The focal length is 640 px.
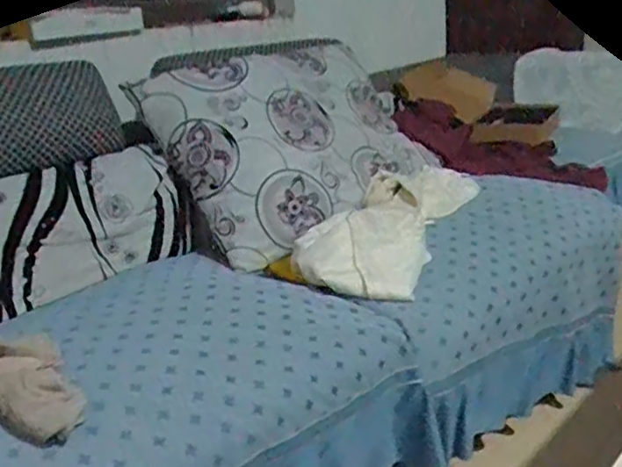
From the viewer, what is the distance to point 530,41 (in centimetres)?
249.4

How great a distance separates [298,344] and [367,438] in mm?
220

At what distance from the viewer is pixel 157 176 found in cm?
146.9

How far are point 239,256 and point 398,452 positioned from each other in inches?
21.46

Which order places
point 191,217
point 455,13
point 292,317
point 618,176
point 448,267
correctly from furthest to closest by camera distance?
point 455,13
point 618,176
point 191,217
point 448,267
point 292,317

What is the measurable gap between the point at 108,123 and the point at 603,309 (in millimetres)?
1414

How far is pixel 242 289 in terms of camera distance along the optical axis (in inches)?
48.05

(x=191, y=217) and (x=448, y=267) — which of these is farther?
(x=191, y=217)

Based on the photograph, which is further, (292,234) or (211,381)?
(292,234)

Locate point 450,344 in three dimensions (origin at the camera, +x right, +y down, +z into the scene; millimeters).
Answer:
(268, 213, 1224)

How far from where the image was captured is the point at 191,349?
1.043 m

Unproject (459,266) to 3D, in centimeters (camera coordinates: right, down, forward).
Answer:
(31.9, 7.1, 136.5)

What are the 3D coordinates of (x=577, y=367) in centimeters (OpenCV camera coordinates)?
(66.6, 33.5, 159.1)

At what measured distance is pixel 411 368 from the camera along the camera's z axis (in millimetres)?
1170

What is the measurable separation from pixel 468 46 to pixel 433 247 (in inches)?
55.79

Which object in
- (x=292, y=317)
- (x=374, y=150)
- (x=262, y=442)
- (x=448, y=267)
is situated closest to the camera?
(x=262, y=442)

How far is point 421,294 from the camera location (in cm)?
129.4

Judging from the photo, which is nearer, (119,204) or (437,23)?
(119,204)

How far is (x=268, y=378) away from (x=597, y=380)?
3.402ft

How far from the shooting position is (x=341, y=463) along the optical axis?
1117mm

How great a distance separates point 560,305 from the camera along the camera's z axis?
148.3 cm

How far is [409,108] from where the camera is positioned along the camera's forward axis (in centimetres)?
206.1

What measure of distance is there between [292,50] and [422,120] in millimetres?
501
